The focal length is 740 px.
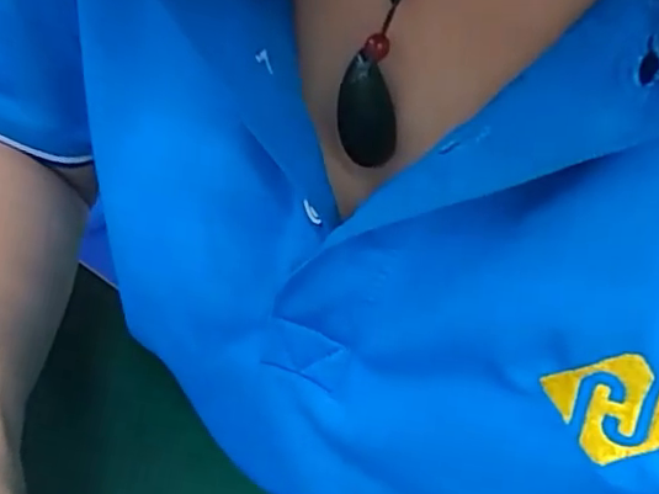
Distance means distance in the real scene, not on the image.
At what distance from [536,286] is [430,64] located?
0.06 metres

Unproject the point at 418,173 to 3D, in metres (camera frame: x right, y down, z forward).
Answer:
(0.019, -0.015, 0.162)

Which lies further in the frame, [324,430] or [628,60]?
[324,430]

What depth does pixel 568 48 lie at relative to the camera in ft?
0.47

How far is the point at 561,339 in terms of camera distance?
0.16 m

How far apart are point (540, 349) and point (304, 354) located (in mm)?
75

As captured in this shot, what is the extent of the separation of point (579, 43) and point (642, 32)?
0.01 m

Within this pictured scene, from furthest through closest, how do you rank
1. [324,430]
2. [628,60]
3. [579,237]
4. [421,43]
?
[324,430]
[421,43]
[579,237]
[628,60]

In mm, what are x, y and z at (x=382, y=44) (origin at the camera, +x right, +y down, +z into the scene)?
(12, -46, 176)

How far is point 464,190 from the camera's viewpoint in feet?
0.49

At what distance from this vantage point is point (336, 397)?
0.716 feet

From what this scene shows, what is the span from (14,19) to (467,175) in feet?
0.69

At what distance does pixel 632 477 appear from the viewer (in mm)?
172

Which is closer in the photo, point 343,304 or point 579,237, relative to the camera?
point 579,237

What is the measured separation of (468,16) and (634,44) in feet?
0.15

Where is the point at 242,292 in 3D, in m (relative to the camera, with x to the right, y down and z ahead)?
(-0.026, 0.014, 0.217)

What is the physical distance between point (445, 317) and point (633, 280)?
46 mm

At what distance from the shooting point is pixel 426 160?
16.1cm

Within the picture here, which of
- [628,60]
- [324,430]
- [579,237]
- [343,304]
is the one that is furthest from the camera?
[324,430]

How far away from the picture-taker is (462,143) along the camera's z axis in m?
0.15

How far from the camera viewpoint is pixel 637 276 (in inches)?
6.00

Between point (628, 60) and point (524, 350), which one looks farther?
point (524, 350)

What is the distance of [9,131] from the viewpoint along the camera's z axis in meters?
0.31
